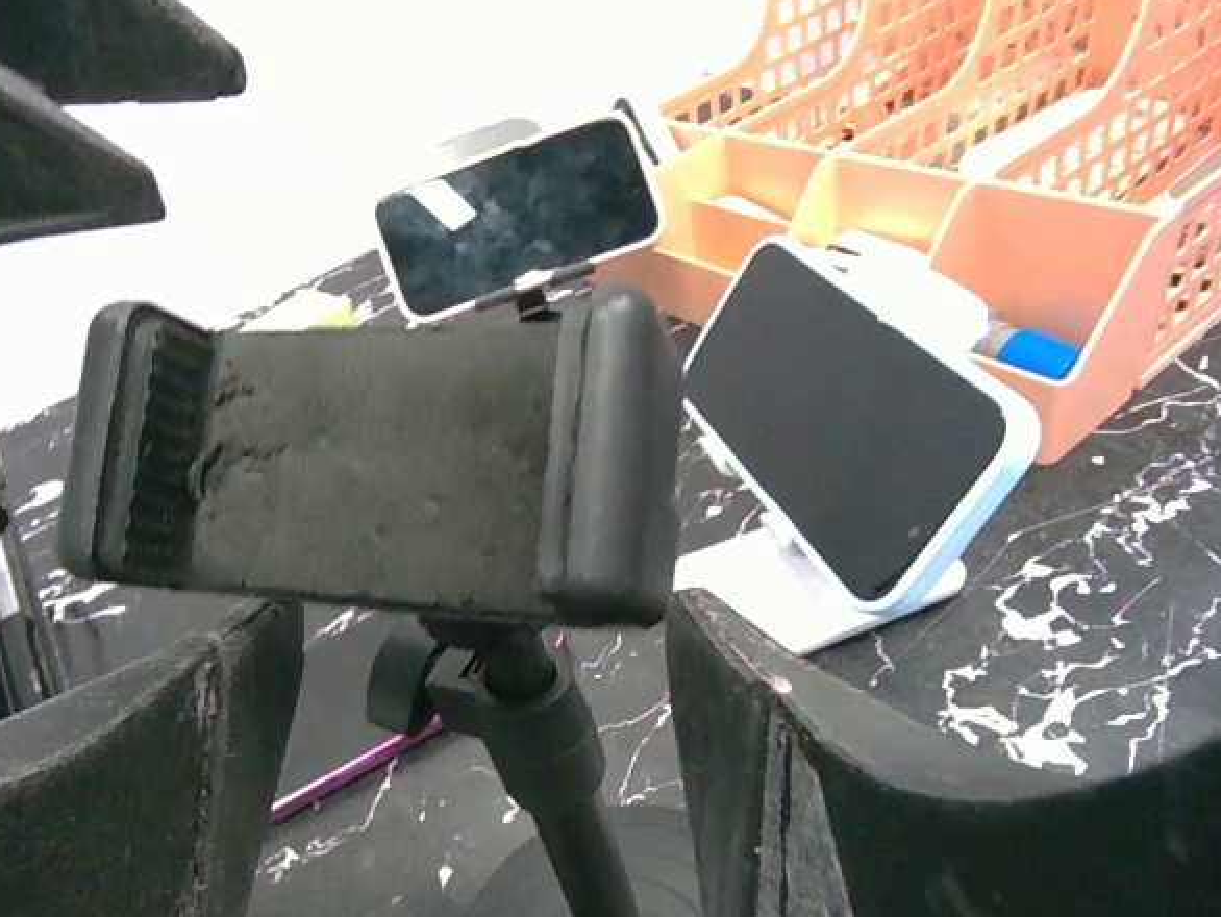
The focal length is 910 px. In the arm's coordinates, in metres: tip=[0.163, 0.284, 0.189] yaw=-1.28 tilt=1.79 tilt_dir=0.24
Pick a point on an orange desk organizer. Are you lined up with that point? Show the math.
Orange desk organizer: at (1111, 240)
Going straight down, the gripper lands at: (518, 708)
Gap right in the image ≈ 0.238 m
Gap up in the image ≈ 0.249 m
Image right, in the arm's axes = (cos(yaw), sin(yaw)) = (cos(-1.28), sin(-1.28)) = (0.287, -0.958)
Image up, in the arm's axes = (-sin(yaw), cos(yaw)) = (0.958, 0.287)
Move = gap right · image right + gap up · image up = 0.238 · (0.287, -0.958) + 0.249 · (0.958, 0.287) = (0.307, -0.157) m
Target = tip + move = (0.163, 0.284) + (0.307, -0.157) = (0.470, 0.127) m
Length of the move = √(0.307² + (-0.157)²) = 0.345 m
Lined up (within 0.02 m)? 0.345 ≥ 0.02, so no
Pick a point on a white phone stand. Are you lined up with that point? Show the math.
White phone stand: at (755, 572)
Going straight down, the gripper lands at: (518, 708)
Gap right in the image ≈ 0.067 m
Gap up in the image ≈ 0.166 m
Image right, in the arm's axes = (cos(yaw), sin(yaw)) = (cos(-1.28), sin(-1.28)) = (0.287, -0.958)
Image up, in the arm's axes = (-sin(yaw), cos(yaw)) = (0.958, 0.287)
Move = gap right · image right + gap up · image up = 0.067 · (0.287, -0.958) + 0.166 · (0.958, 0.287) = (0.178, -0.017) m
Target = tip + move = (0.163, 0.284) + (0.178, -0.017) = (0.341, 0.267) m
Length of the move = √(0.178² + (-0.017)²) = 0.179 m
Lined up (within 0.02 m)? 0.179 ≥ 0.02, so no
